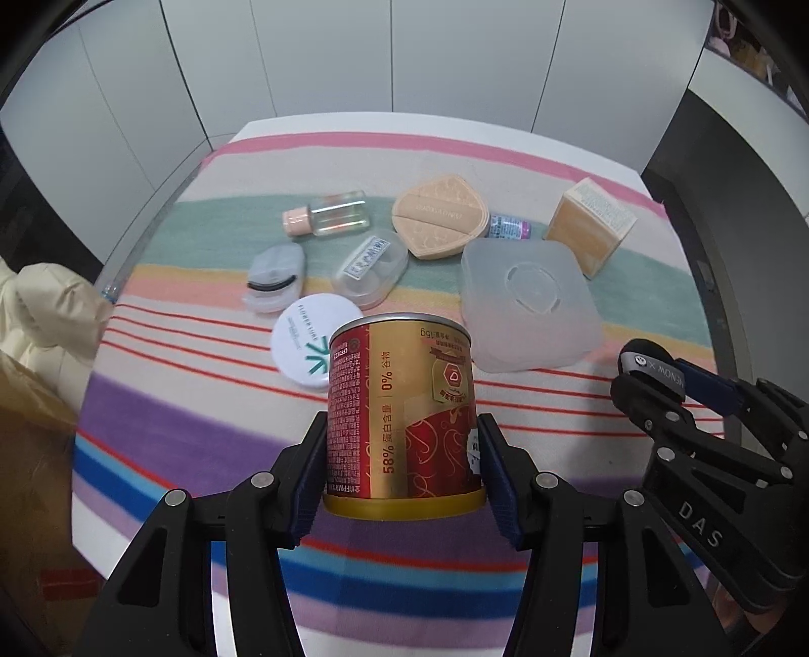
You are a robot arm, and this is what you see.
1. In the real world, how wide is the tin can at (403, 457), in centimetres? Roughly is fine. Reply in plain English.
For the tin can at (403, 457), the width is 5 centimetres.
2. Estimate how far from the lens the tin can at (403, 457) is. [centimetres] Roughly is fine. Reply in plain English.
The camera sees the tin can at (403, 457) at a depth of 8 centimetres.
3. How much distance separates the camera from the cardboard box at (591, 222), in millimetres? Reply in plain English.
The cardboard box at (591, 222) lies at roughly 167 millimetres from the camera.
